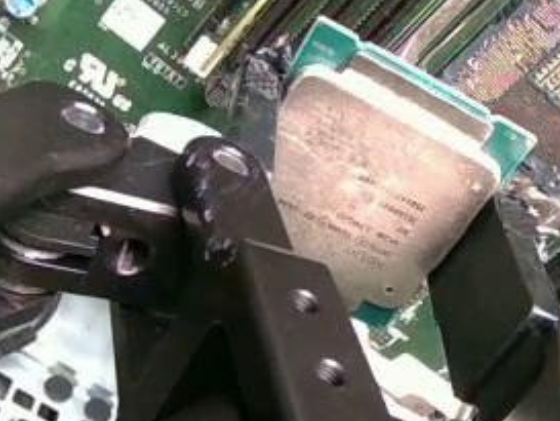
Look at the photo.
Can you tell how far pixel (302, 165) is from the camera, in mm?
Approximately 143 millimetres

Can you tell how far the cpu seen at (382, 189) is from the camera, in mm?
Approximately 145 millimetres

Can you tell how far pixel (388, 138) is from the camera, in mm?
Approximately 139 millimetres

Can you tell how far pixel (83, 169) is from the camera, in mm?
Approximately 102 millimetres

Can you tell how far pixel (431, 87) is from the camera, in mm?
Approximately 143 millimetres

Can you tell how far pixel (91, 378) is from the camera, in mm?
Approximately 293 millimetres

